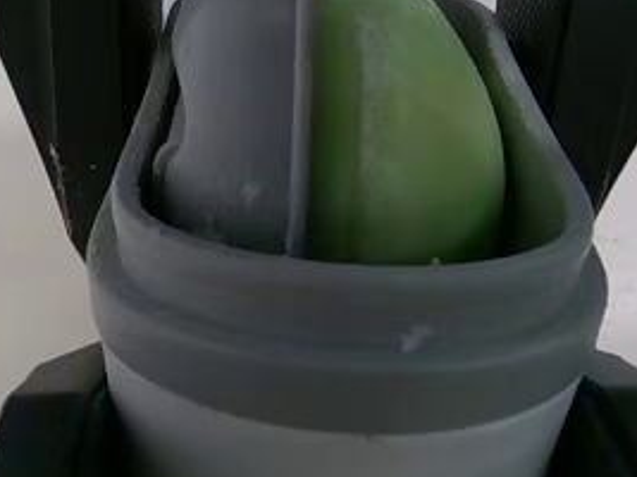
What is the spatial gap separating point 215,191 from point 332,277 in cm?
1.5

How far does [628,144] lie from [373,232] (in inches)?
1.56

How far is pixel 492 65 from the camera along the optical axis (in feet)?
0.29

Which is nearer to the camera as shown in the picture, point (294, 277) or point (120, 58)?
point (294, 277)

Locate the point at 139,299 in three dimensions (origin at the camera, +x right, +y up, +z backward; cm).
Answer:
(-1.3, -0.4, -6.9)

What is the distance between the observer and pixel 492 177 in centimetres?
7.8

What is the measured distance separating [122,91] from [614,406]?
0.179 ft

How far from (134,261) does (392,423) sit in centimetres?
2.2

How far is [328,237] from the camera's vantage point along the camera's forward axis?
0.238 ft

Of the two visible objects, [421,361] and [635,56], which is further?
[635,56]

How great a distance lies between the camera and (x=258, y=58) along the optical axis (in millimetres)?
74

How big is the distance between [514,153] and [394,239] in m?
0.02

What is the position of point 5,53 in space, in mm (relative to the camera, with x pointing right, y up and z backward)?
(-32, 19, -95)

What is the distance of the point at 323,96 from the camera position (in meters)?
0.07

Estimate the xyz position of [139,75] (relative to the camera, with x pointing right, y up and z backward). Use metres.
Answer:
(-0.019, 0.017, -0.098)

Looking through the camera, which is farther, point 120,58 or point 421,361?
point 120,58

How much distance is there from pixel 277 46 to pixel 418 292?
0.90 inches

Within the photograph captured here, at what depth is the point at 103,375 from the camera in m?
0.08

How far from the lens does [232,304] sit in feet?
0.21

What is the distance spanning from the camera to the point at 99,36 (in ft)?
0.30

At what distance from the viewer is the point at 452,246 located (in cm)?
7.5
